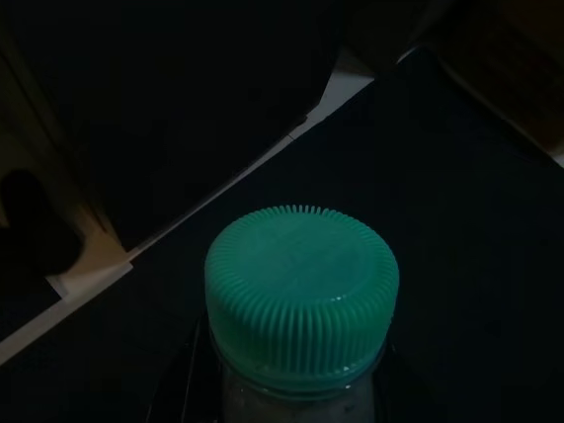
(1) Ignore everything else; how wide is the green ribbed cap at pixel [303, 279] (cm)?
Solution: To fit around the green ribbed cap at pixel [303, 279], the fingers should spread 3.2 cm.
